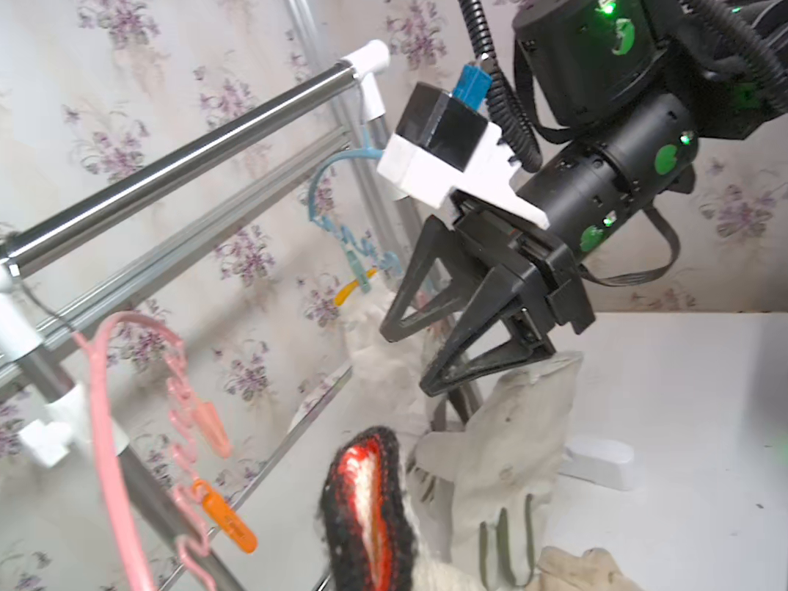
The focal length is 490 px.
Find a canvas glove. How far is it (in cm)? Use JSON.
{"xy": [498, 459], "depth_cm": 49.1}
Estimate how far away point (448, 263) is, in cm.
30.9
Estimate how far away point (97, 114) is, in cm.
70.6
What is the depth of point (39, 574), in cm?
66.1
